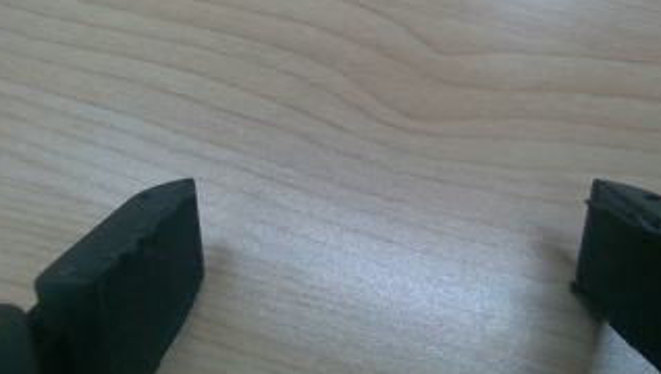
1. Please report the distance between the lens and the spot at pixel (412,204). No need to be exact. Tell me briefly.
Approximately 11cm.
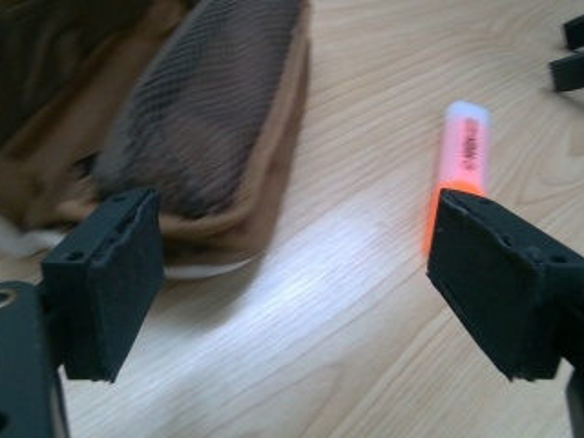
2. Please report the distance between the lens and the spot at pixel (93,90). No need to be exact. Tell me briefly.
Approximately 21cm.
